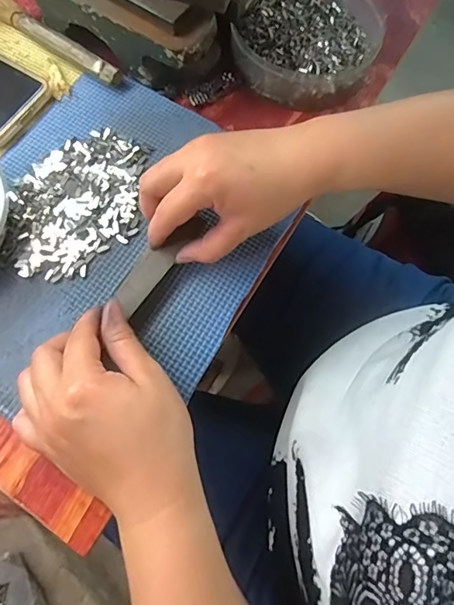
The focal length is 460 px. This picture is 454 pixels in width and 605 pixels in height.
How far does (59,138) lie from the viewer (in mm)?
370

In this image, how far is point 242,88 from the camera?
1.308ft

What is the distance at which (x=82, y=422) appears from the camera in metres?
0.261

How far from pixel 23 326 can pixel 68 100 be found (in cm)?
20.1

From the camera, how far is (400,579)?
0.672 feet

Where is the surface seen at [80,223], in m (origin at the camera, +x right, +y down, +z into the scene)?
(-0.114, -0.063, 0.346)

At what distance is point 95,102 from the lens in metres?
0.382

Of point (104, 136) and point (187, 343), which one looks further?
point (104, 136)

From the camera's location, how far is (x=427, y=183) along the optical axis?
0.329 m

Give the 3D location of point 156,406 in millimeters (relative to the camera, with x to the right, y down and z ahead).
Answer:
(-40, 54, 268)

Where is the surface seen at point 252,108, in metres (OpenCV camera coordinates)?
(0.024, -0.181, 0.400)

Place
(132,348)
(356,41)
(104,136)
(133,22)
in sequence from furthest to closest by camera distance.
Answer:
(356,41)
(104,136)
(133,22)
(132,348)

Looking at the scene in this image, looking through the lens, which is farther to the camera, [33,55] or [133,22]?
[33,55]

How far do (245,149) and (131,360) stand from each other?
0.491ft

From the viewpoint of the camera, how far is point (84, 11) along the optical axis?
34.0cm

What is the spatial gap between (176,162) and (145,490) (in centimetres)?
19.1

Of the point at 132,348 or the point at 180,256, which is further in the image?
the point at 180,256

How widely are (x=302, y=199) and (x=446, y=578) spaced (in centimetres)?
20.4

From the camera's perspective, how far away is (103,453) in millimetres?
266

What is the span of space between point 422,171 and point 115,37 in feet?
0.874

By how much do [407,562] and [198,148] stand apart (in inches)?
9.12

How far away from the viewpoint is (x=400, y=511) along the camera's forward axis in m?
0.215

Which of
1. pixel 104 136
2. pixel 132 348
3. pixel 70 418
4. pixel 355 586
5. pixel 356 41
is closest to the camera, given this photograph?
pixel 355 586
